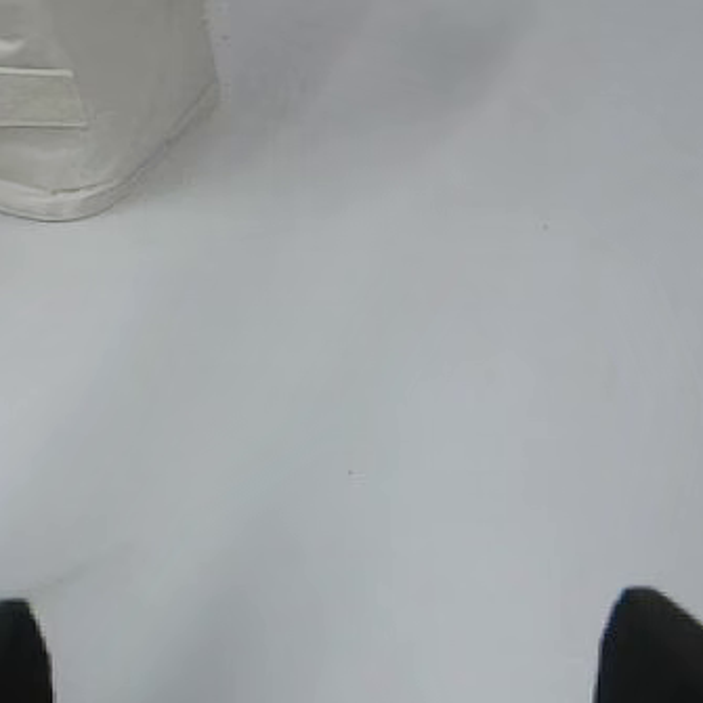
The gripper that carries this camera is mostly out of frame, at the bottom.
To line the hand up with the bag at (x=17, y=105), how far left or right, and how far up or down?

12.5 cm to the left, 3.0 cm up

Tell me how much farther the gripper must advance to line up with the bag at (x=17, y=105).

approximately 37.2 cm

